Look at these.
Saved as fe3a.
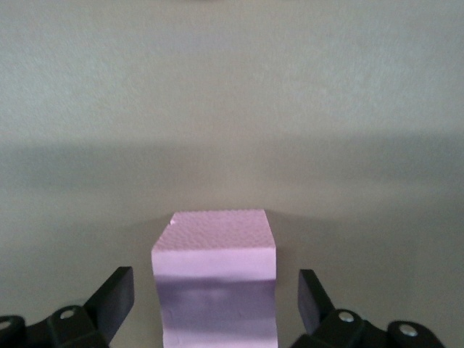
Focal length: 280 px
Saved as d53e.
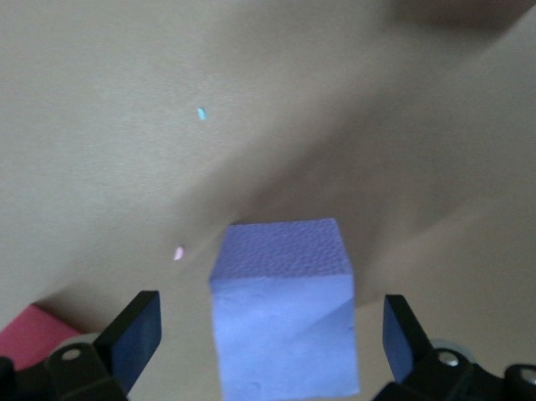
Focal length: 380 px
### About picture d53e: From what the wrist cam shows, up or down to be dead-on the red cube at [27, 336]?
Down

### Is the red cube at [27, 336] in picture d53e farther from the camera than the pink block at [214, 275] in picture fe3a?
Yes

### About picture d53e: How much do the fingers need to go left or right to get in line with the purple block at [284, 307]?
Right by 0.6 cm

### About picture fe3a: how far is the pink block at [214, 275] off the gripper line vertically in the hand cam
Up by 2.0 cm

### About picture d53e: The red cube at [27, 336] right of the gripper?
No

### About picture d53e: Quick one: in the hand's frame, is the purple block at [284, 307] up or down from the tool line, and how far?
Up by 0.9 cm

